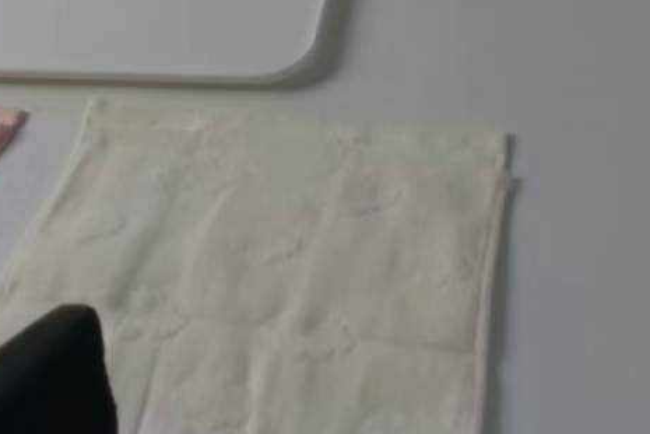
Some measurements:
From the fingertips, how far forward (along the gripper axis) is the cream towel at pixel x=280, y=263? About 26.3 cm
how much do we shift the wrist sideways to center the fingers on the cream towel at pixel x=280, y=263 Left 5.8 cm
